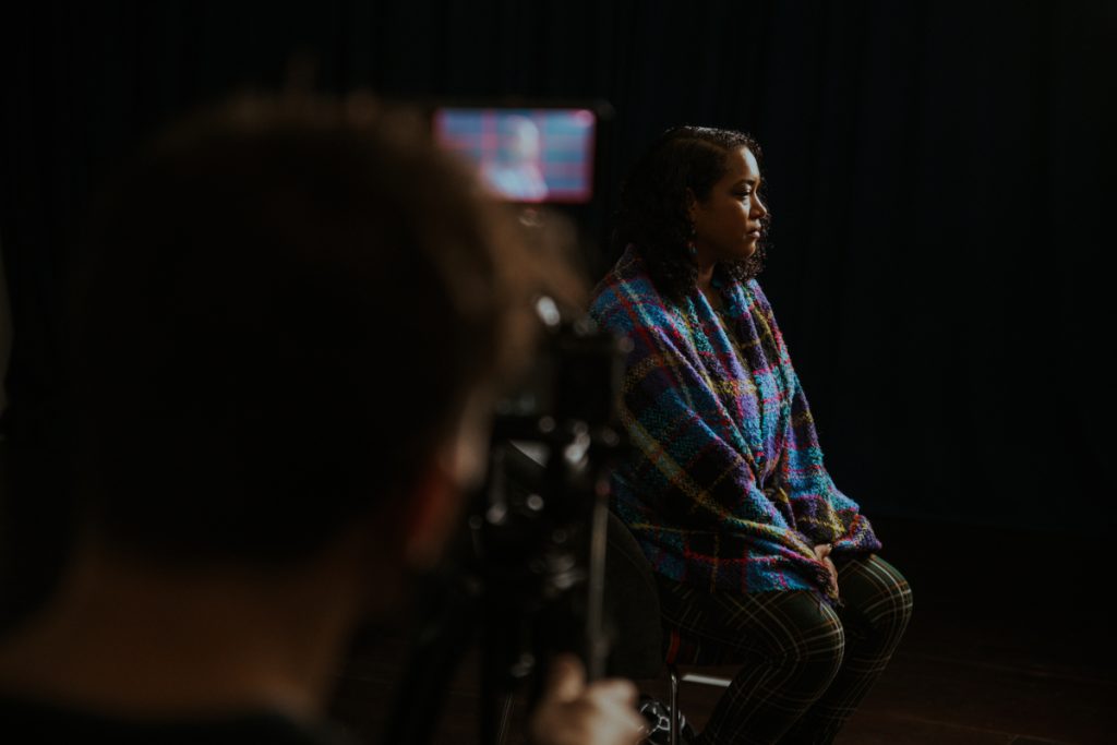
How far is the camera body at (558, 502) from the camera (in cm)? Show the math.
Endpoints: (543, 296), (519, 686)
True span ≈ 32.8 cm
Span in the image = sqrt((543 - 519)^2 + (686 - 296)^2) = 391 px
Focal length ≈ 1240 px
Depth = focal length * true span / span in the image = 1240 * 32.8 / 391 = 104.0 cm
